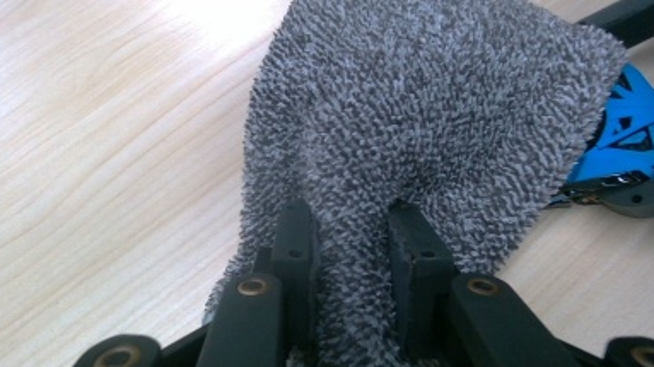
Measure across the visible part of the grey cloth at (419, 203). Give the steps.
True size ~ 8.3 cm
Endpoints: (245, 127), (517, 246)
Apparent size = sqrt((517 - 245)**2 + (246 - 127)**2) = 297 px
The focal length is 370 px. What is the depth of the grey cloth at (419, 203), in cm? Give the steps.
Depth = focal length * true size / apparent size = 370 * 8.3 / 297 = 10.3 cm
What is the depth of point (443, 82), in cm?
9.7
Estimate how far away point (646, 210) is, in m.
0.137
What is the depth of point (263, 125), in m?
0.111
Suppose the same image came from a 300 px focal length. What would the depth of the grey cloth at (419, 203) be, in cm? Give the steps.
Depth = focal length * true size / apparent size = 300 * 8.3 / 297 = 8.4 cm
